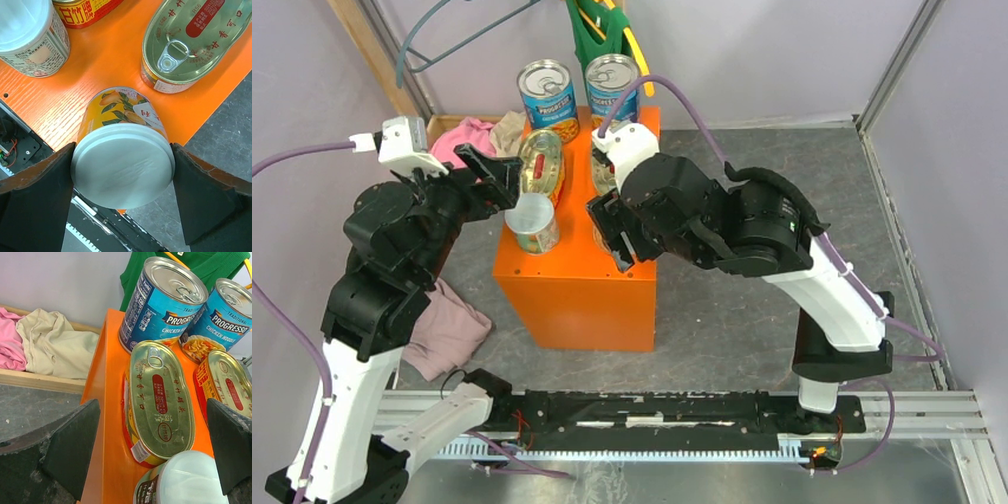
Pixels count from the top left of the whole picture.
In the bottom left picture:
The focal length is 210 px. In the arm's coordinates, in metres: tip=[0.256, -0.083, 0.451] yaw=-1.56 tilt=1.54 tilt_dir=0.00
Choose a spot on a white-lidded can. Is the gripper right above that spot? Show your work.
White-lidded can: at (186, 479)
Spot straight below the gripper: (117, 443)
Offset right in the picture: about 0.040 m
Offset up in the picture: about -0.043 m
Picture right, in the arm's axes = (cos(yaw), sin(yaw)) = (cos(-1.56), sin(-1.56)) = (0.011, -1.000)
Picture up, in the arm's axes = (-sin(yaw), cos(yaw)) = (1.000, 0.011)
Move = offset right * picture right + offset up * picture up = 0.040 * (0.011, -1.000) + (-0.043) * (1.000, 0.011) = (-0.043, -0.040) m
Target = tip + move = (0.256, -0.083) + (-0.043, -0.040) = (0.213, -0.123) m
Distance to move = sqrt((-0.043)^2 + (-0.040)^2) = 0.059 m
Lined up (within 0.02 m)? 0.059 >= 0.02, so no
